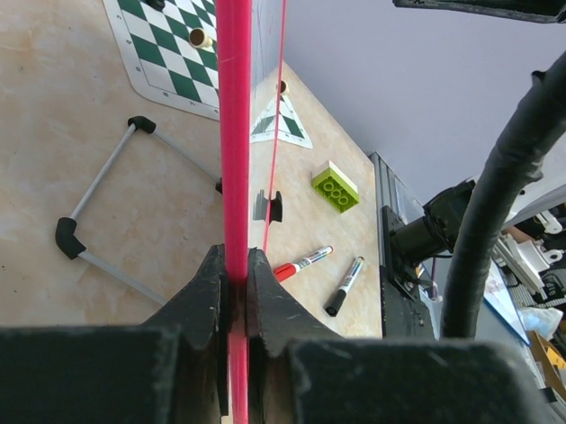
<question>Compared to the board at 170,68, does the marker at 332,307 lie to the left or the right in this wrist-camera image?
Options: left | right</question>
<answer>right</answer>
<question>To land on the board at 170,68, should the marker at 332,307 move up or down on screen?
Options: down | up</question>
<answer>up</answer>
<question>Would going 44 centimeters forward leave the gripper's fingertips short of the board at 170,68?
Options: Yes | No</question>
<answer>No</answer>
